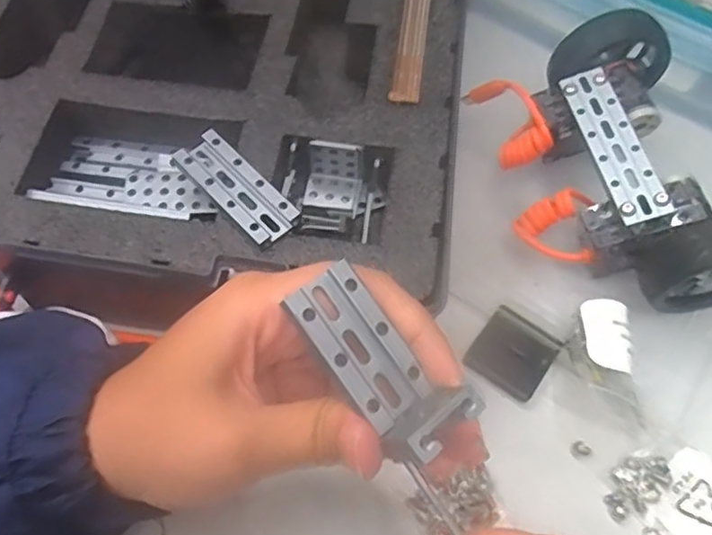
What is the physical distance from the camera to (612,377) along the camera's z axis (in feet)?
1.032

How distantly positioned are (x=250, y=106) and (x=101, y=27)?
10.6 cm

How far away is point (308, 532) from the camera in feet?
0.912

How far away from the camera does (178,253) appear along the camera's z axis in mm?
267

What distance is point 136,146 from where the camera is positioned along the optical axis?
0.326 meters

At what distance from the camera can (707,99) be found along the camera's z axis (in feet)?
1.471

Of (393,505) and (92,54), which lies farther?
(92,54)

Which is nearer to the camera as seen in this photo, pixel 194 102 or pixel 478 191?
pixel 194 102

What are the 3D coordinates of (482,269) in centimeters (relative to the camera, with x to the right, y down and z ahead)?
(6.9, 0.1, 35.1)

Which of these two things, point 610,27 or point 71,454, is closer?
point 71,454

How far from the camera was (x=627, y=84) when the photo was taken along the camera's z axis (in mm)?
357

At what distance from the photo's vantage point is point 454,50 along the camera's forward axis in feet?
1.084

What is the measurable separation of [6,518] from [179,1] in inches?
10.67

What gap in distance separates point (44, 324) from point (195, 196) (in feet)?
0.299

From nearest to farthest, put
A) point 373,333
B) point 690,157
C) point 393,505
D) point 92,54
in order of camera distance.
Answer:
point 373,333 < point 393,505 < point 92,54 < point 690,157

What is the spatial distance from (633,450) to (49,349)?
0.862 feet

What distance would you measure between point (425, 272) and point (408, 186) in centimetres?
4.3

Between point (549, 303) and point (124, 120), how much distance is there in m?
0.241

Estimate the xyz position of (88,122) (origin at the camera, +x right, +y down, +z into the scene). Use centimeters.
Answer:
(-13.7, -7.4, 31.8)

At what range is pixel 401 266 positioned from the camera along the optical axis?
0.270m

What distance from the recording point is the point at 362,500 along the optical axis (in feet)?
0.935

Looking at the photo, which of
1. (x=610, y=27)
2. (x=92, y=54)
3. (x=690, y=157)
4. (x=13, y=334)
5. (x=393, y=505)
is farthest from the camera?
(x=690, y=157)

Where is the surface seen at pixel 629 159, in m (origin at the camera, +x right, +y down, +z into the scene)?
(0.138, -0.054, 0.329)
